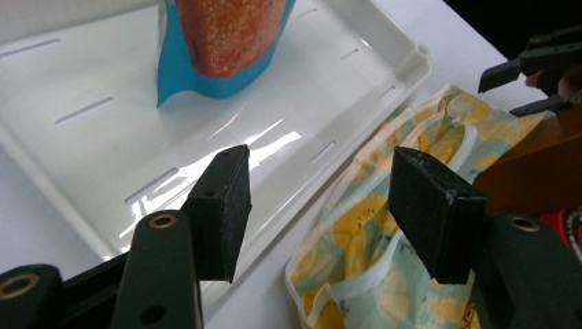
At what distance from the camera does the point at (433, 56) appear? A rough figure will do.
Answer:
37 centimetres
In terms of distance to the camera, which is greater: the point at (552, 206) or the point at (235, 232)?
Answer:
the point at (552, 206)
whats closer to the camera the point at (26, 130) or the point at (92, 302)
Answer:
the point at (92, 302)
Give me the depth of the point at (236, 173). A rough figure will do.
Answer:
9 centimetres
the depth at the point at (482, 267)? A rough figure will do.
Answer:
7 centimetres
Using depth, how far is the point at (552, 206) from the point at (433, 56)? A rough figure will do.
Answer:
23 centimetres
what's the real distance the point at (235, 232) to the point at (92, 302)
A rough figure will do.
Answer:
4 centimetres
